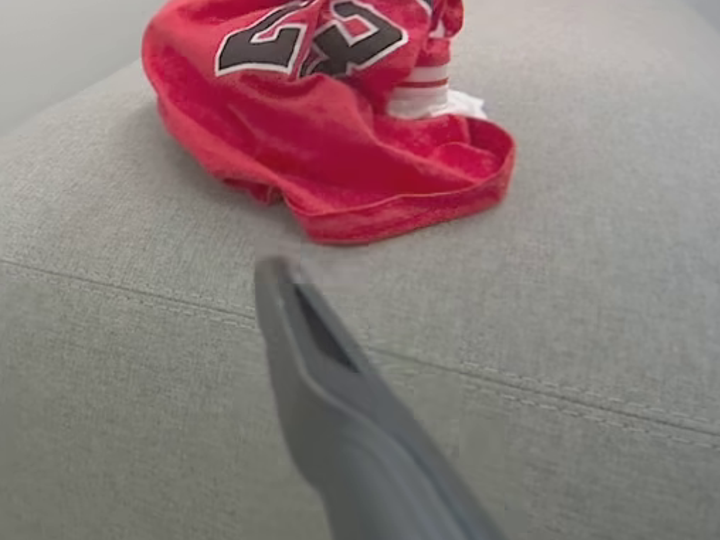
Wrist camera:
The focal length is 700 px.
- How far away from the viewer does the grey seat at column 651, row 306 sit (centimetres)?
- 30.7cm
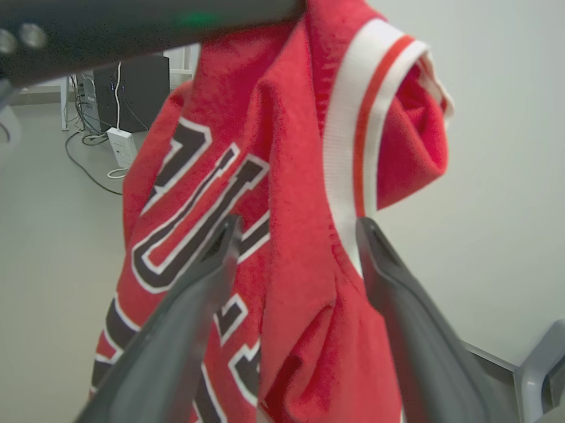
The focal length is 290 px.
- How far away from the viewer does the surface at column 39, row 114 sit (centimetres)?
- 193.6cm
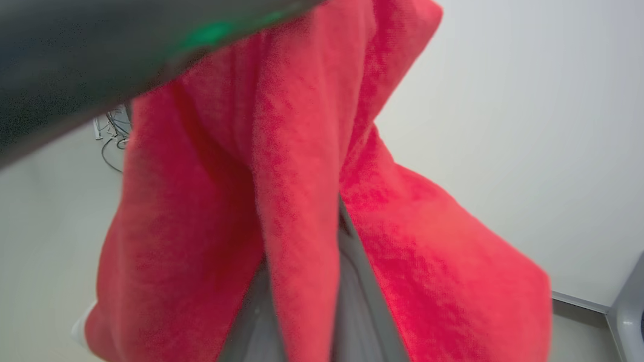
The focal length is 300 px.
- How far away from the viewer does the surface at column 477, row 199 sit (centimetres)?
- 62.2cm
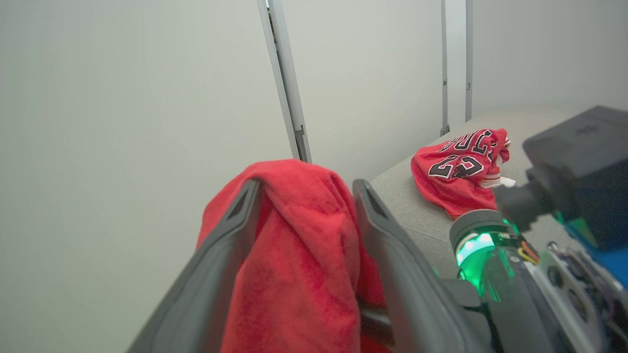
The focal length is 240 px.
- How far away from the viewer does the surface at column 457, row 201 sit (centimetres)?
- 43.7cm
